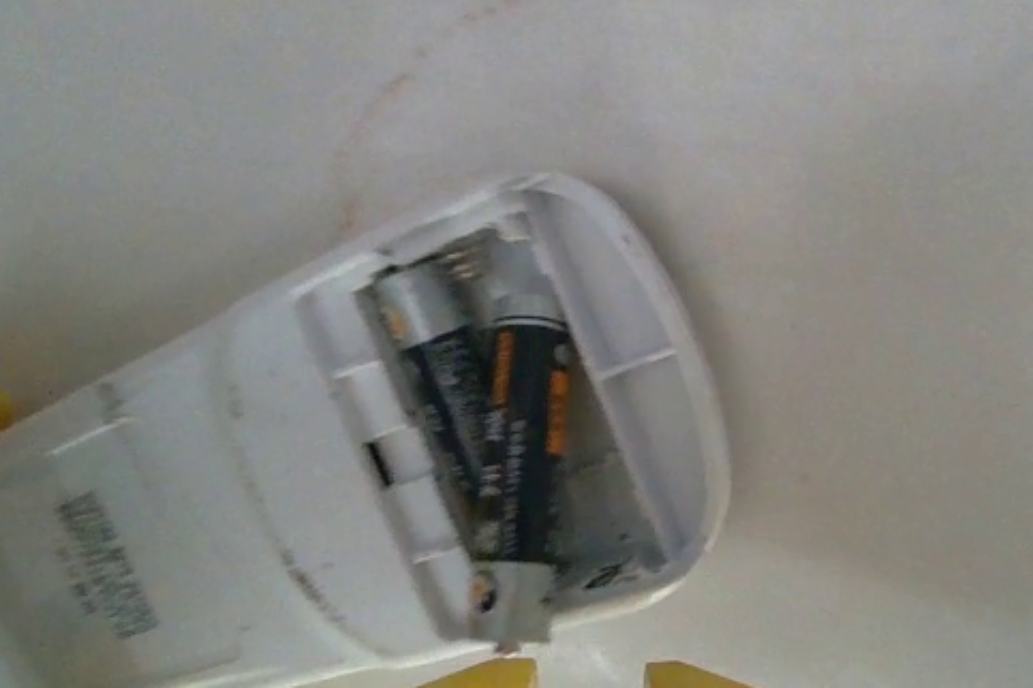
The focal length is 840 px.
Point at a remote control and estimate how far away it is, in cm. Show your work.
Position in the image: (178, 528)
Edge pixels: (249, 298), (400, 666)
Size in pixels = √((400 - 249)² + (666 - 298)²) = 398 px
Physical size ≈ 5.3 cm
Distance = focal length × physical size / size in pixels = 840 × 5.3 / 398 = 11.2 cm
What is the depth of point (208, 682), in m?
0.130
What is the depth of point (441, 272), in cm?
10.8
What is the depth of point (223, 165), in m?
0.128
